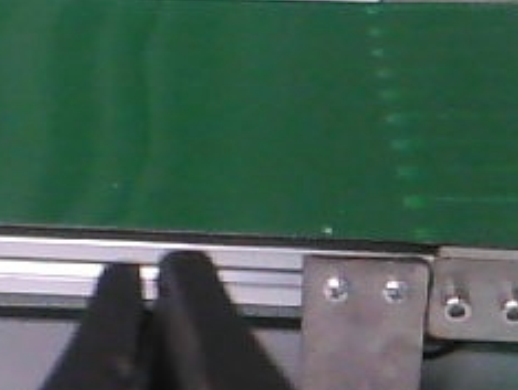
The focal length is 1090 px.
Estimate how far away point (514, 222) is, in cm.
29.9
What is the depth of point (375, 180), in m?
0.318
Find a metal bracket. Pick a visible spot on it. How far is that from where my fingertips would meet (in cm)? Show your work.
Where the fingertips would meet: pixel (173, 342), depth ~ 11.7 cm
Metal bracket: pixel (364, 346), depth ~ 30.3 cm
Forward = object depth - fingertip depth = 30.3 - 11.7 = 18.6 cm
Right of the fingertips ~ 5.8 cm
Down from the fingertips ~ 5.2 cm
Distance = sqrt(forward**2 + right**2 + down**2) = sqrt(18.6**2 + 5.8**2 + 5.2**2) = 20.2 cm
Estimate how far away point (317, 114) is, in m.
0.351
